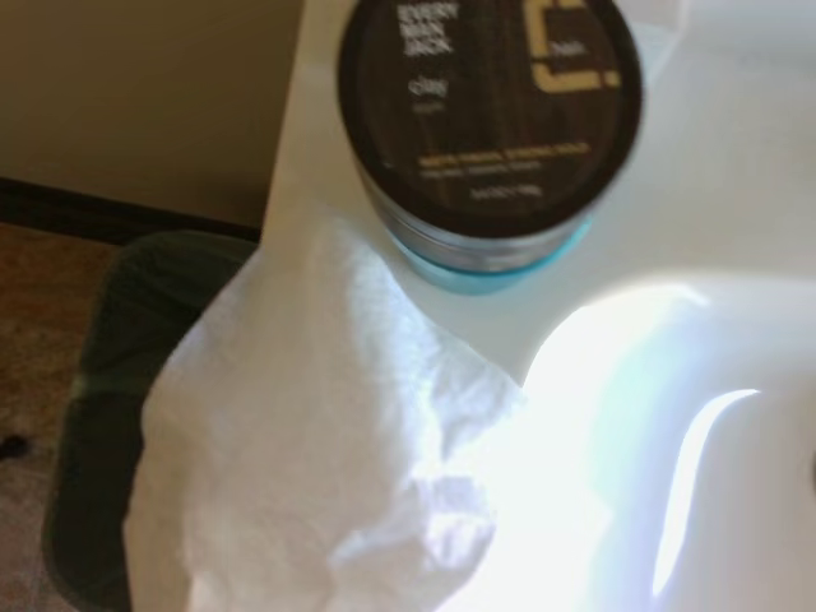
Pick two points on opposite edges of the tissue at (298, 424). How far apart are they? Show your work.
True size: about 12.8 cm
Edge pixels: (151, 390), (490, 470)
Size in the image = sqrt((490 - 151)^2 + (470 - 390)^2) = 348 px
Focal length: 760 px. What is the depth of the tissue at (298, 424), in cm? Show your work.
Depth = focal length * true size / size in the image = 760 * 12.8 / 348 = 28.0 cm
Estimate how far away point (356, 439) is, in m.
0.26
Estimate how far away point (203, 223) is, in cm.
103.9
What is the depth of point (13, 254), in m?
1.15
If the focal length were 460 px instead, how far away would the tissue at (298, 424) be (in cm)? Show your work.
Depth = focal length * true size / size in the image = 460 * 12.8 / 348 = 16.9 cm
